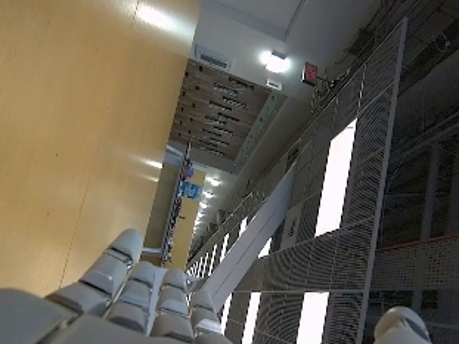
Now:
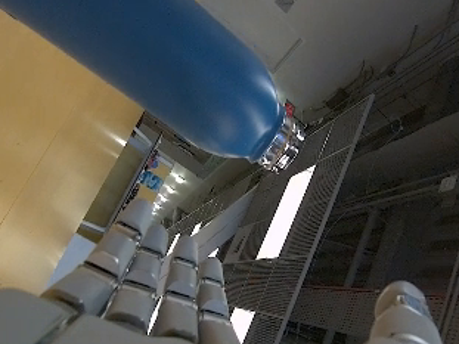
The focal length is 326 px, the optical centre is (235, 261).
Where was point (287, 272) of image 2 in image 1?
[353, 241]
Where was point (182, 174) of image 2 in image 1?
[216, 176]
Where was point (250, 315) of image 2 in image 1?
[323, 296]
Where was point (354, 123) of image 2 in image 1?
[391, 56]
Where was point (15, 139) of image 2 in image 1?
[53, 151]
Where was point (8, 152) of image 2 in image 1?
[49, 173]
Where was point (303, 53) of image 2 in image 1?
[312, 7]
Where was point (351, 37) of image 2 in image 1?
out of view
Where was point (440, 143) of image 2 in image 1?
out of view
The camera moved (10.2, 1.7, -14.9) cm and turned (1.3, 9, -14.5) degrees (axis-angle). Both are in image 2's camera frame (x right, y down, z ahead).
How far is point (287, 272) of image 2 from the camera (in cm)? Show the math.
In image 1: (353, 241)
Lens distortion: small
With the camera's turn undone = (353, 241) rotated by (-1.3, -9, 14.5) degrees = (299, 272)
Shift in x = 299 - 287 = 12 px
Pixels from centre = 299 - 235 = 64 px
Depth = (focal length * move right - pixels from centre * move ahead) / shift = (326 * 10.2 - 64 * (-14.9)) / 12 = (3325.2 - (-953.6)) / 12 = 4278.8 / 12 = 356.6 cm
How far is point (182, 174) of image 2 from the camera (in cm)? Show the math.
In image 1: (216, 176)
Lens distortion: small, but non-square pixels can throw off triangulation
Depth by eye ≈ 701.2 cm
